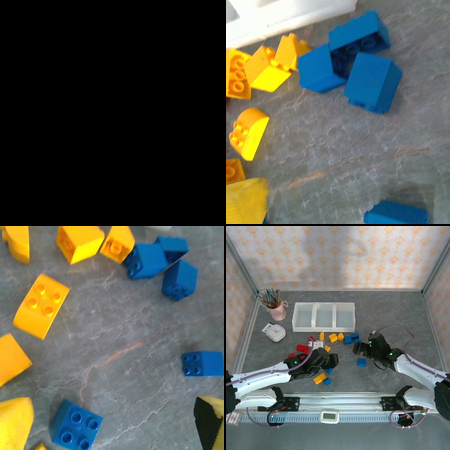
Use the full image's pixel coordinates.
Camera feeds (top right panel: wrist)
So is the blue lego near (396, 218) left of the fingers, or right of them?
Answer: Right
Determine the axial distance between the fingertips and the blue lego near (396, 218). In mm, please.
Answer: 19 millimetres
